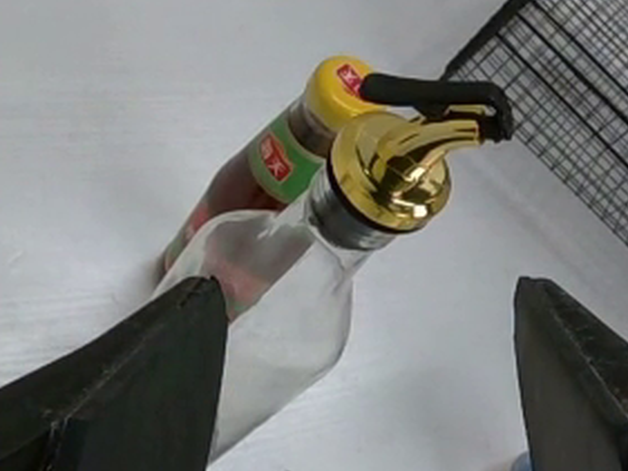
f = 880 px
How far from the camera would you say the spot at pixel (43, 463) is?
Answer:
8.0 centimeters
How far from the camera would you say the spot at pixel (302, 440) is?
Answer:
48.6 centimeters
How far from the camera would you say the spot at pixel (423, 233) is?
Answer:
59.5 centimeters
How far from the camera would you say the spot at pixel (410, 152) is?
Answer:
22.7 centimeters
